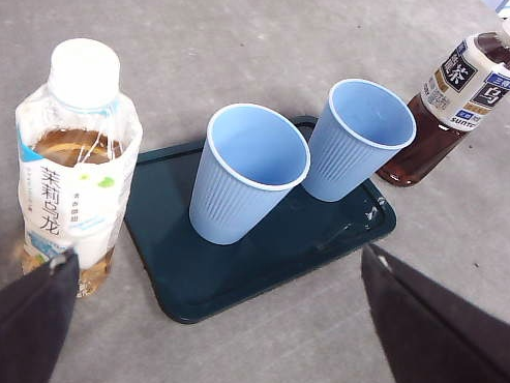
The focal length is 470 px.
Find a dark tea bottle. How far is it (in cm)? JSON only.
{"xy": [486, 66], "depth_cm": 43.3}
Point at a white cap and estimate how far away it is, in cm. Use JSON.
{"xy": [84, 77], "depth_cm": 22.0}
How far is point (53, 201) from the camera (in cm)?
25.6
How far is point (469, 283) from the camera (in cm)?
47.8
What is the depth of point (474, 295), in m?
0.469
